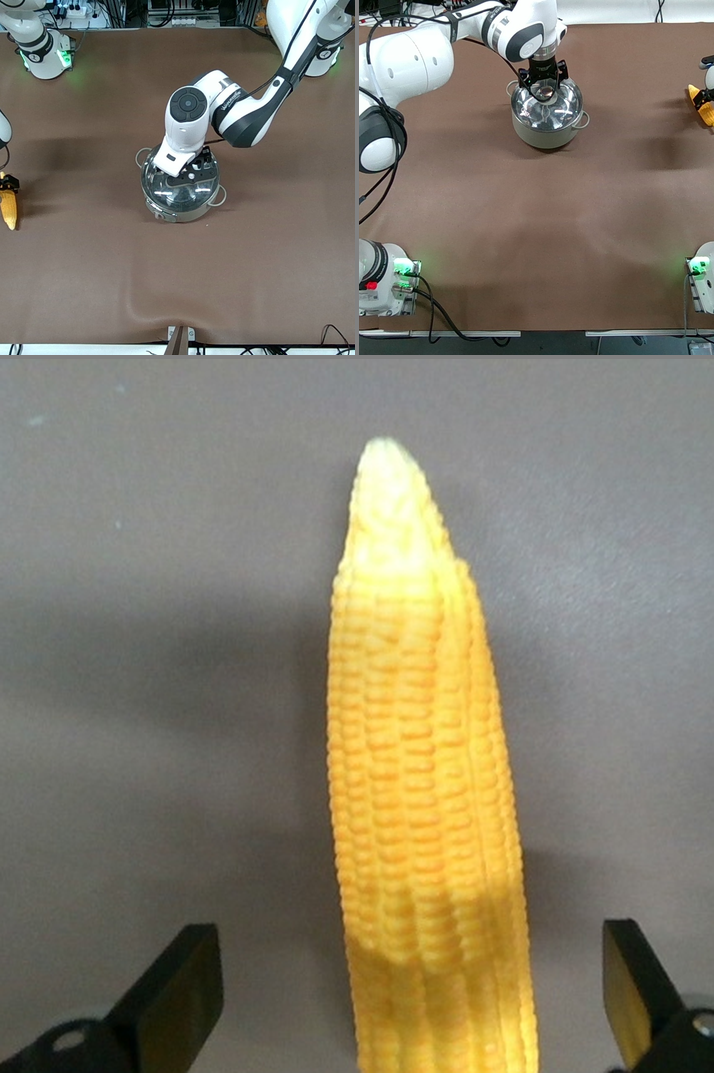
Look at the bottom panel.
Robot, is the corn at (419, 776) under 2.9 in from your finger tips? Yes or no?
yes
